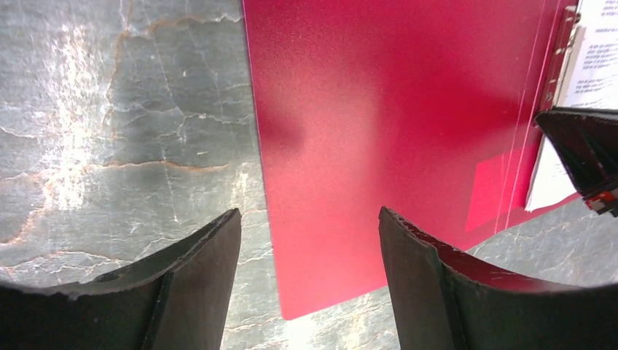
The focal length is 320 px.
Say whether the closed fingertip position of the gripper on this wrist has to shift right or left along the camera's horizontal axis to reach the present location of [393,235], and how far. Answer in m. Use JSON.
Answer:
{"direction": "right", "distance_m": 0.033}

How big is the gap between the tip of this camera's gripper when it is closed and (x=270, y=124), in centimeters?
6.1

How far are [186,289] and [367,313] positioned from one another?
0.773 feet

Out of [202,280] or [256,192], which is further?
[256,192]

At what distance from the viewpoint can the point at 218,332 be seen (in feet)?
0.375

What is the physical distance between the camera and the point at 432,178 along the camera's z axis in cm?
25.5

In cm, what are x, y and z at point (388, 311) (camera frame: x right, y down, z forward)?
(7.0, 12.8, 29.8)

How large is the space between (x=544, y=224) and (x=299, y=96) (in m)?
0.361

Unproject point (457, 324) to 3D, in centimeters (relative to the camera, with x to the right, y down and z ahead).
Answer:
(3.2, 3.3, 7.0)

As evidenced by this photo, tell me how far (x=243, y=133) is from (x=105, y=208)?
79 millimetres

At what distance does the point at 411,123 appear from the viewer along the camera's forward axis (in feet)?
0.737

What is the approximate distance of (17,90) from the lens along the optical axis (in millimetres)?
127

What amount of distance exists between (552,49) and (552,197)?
0.553ft

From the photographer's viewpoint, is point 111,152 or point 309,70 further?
point 309,70

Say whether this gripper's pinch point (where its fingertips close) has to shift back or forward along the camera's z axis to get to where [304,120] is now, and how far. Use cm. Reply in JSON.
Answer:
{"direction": "forward", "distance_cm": 3.8}

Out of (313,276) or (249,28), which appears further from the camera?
(313,276)

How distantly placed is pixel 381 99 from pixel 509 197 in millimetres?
203

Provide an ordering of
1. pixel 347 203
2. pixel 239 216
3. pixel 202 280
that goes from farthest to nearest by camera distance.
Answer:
pixel 347 203 → pixel 239 216 → pixel 202 280

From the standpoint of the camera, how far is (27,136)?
0.134 m

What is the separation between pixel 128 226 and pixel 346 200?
0.442 ft

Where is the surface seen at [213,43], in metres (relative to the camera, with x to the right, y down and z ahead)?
(-0.049, -0.064, 0.152)

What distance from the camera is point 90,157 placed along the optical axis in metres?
0.147

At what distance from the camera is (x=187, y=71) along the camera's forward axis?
0.152m

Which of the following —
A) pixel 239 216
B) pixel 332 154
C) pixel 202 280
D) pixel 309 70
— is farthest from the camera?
pixel 332 154

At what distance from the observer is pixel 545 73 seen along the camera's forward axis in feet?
0.880

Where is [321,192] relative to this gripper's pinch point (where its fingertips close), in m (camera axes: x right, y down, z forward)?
(0.007, -0.008, 0.063)

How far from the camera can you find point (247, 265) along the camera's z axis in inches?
8.16
